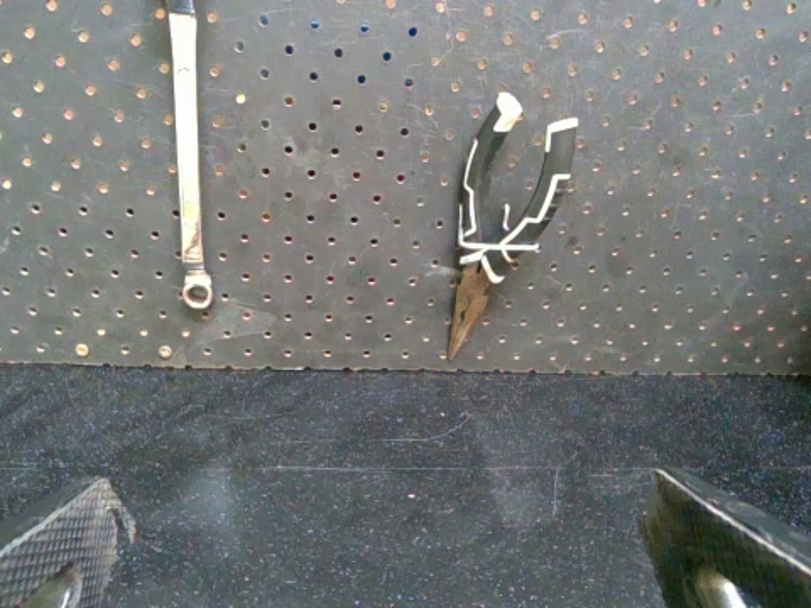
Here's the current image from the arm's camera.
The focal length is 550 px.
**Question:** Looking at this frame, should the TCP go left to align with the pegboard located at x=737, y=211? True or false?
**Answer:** False

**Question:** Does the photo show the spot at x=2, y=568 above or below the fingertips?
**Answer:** Below

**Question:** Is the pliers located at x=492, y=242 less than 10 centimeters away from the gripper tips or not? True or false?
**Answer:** False

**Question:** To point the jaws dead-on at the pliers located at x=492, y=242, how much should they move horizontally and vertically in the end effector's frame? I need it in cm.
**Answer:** Right by 6.1 centimeters / down by 4.2 centimeters

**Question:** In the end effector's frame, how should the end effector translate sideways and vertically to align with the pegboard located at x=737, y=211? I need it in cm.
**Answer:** Right by 21.8 centimeters / down by 2.7 centimeters

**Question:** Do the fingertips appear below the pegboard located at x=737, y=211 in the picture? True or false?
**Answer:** True

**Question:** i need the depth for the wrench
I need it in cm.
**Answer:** 33.2 centimeters

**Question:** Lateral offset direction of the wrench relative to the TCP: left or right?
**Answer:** Left

